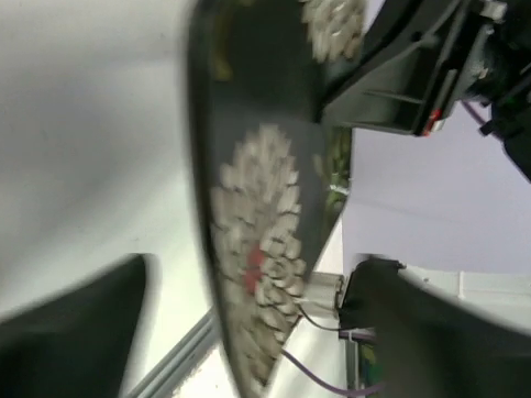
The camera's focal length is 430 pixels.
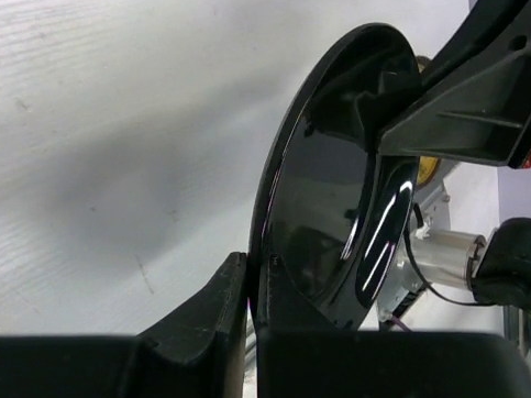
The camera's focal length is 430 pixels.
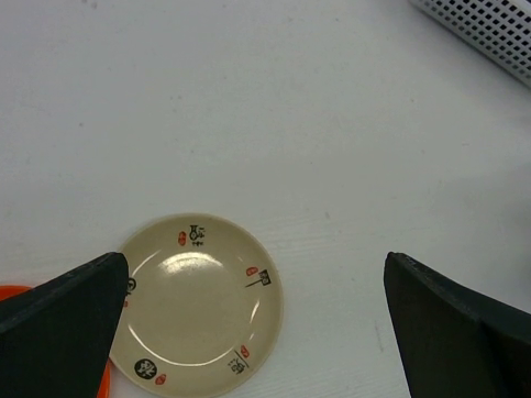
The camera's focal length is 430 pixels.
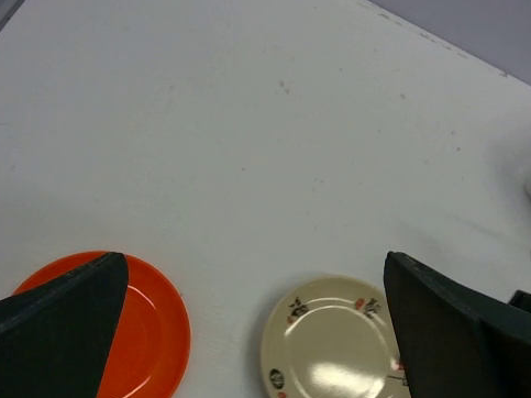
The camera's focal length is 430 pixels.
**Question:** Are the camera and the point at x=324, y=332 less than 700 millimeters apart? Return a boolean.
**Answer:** True

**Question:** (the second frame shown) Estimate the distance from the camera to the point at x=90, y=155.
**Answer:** Approximately 245 millimeters.

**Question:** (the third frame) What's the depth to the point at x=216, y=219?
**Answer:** Approximately 380 millimeters.

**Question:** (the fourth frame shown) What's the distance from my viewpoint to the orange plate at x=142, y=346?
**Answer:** Approximately 359 millimeters.

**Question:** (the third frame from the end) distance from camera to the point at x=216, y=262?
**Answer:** Approximately 319 millimeters.

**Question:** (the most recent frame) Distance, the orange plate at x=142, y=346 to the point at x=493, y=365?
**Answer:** Approximately 333 millimeters.

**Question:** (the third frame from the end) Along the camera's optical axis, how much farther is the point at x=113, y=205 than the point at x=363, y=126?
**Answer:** Approximately 51 millimeters.

